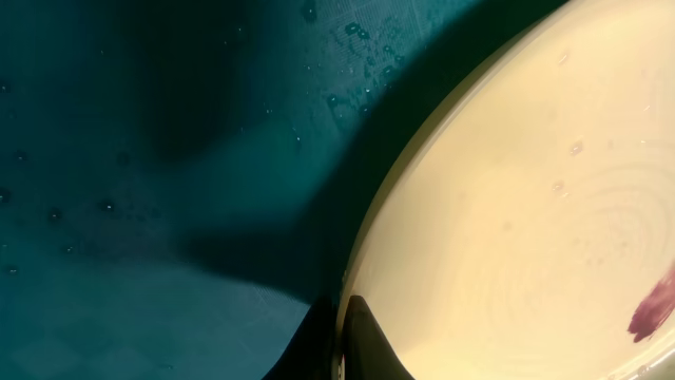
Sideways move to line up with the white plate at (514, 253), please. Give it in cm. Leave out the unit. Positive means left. -5.7
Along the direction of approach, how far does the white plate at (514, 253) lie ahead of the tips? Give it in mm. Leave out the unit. 18
